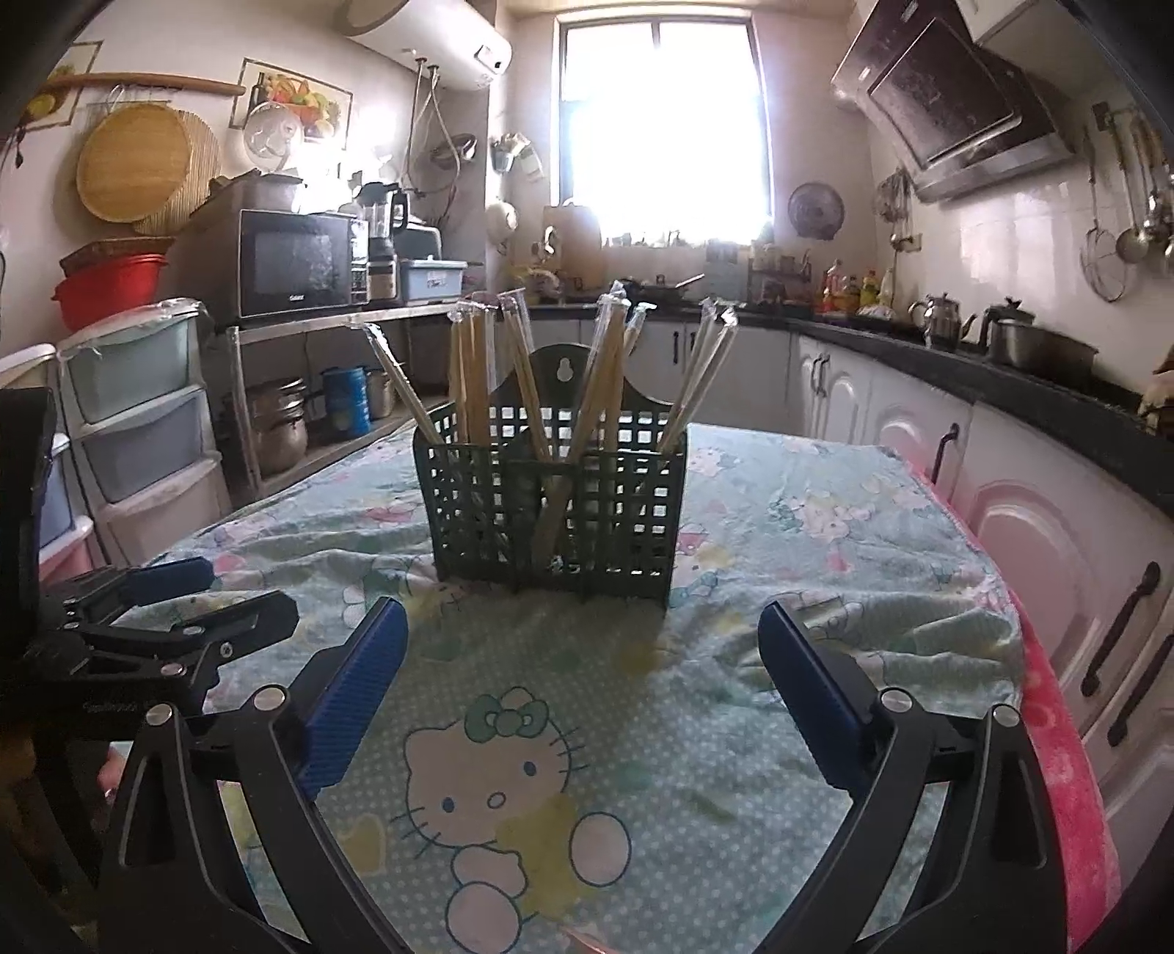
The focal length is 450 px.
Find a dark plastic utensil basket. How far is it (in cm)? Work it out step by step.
Location: (483, 494)
Edges: (417, 471), (682, 496)
Span in pixels = sqrt((682 - 417)**2 + (496 - 471)**2) = 266 px
Physical span ~ 17.6 cm
Distance from the camera = focal length * physical span / span in pixels = 450 * 17.6 / 266 = 29.8 cm
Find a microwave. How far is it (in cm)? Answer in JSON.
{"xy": [250, 263], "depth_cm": 71.1}
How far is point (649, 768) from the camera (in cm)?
17.9
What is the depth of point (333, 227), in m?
0.94
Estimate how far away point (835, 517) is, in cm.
40.8
